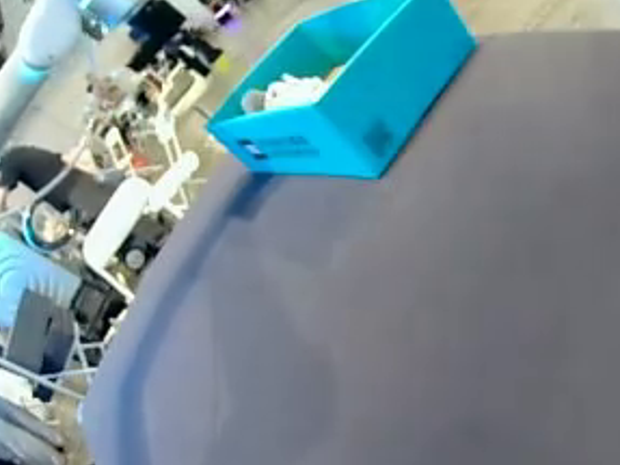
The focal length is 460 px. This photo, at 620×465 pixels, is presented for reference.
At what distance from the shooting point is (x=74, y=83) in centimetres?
663.3

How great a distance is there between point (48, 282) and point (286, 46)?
292.6 cm

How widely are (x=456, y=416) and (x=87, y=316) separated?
381.9 cm

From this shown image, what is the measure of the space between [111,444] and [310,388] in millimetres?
517

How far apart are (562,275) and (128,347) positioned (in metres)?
0.832

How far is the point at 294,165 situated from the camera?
0.735 m

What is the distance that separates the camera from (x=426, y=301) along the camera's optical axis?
423mm

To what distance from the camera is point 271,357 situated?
53.4 cm

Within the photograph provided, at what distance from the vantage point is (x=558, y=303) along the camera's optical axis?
329 millimetres

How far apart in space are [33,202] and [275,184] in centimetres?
300.8

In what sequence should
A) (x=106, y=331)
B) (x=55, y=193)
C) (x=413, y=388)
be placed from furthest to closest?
1. (x=106, y=331)
2. (x=55, y=193)
3. (x=413, y=388)

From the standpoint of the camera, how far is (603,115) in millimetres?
416

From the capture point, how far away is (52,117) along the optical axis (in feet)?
21.472

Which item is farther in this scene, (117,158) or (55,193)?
(117,158)

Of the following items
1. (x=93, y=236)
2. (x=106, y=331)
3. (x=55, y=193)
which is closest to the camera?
(x=93, y=236)

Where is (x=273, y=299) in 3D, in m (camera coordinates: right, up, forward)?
(-0.049, -0.087, 0.598)

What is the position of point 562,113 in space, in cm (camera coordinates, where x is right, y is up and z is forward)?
(27.5, 15.4, 45.7)

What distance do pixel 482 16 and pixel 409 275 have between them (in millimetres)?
2648

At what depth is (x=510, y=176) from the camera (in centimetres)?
45.0

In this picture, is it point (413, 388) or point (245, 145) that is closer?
point (413, 388)

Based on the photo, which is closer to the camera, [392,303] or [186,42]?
[392,303]

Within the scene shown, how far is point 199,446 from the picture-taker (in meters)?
0.539

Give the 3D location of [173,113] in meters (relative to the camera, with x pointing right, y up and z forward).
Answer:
(-0.979, 0.877, 3.082)
